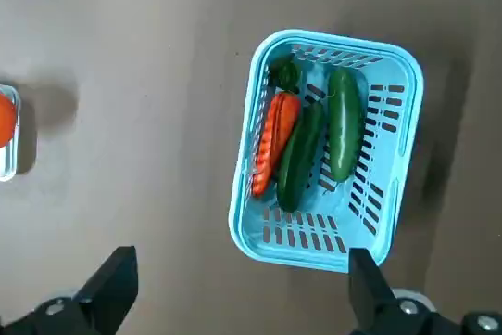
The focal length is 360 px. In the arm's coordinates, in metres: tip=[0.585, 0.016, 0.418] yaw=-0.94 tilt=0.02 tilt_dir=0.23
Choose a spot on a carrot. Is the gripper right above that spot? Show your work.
Carrot: at (285, 105)
Where the gripper would land: (257, 142)
Gap right in the image ~ 0.041 m
Gap up in the image ~ 0.048 m
Image right, in the arm's axes = (cos(yaw), sin(yaw)) = (cos(-0.94), sin(-0.94)) = (0.590, -0.808)
Image up, in the arm's axes = (-sin(yaw), cos(yaw)) = (0.808, 0.590)
Move = gap right * image right + gap up * image up = 0.041 * (0.590, -0.808) + 0.048 * (0.808, 0.590) = (0.063, -0.005) m
New position = tip + move = (0.585, 0.016) + (0.063, -0.005) = (0.648, 0.011) m
Length of the move = sqrt(0.063**2 + (-0.005)**2) = 0.063 m
Lined up (within 0.02 m)? 0.063 >= 0.02, so no
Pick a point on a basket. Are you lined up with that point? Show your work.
Basket: at (351, 213)
Where the gripper would land: (257, 142)
Gap right in the image ~ 0.140 m
Gap up in the image ~ -0.116 m
Image right, in the arm's axes = (cos(yaw), sin(yaw)) = (cos(-0.94), sin(-0.94)) = (0.590, -0.808)
Image up, in the arm's axes = (-sin(yaw), cos(yaw)) = (0.808, 0.590)
Move = gap right * image right + gap up * image up = 0.140 * (0.590, -0.808) + (-0.116) * (0.808, 0.590) = (-0.011, -0.182) m
New position = tip + move = (0.585, 0.016) + (-0.011, -0.182) = (0.574, -0.166) m
Length of the move = sqrt((-0.011)**2 + (-0.182)**2) = 0.182 m
Lined up (within 0.02 m)? 0.182 >= 0.02, so no
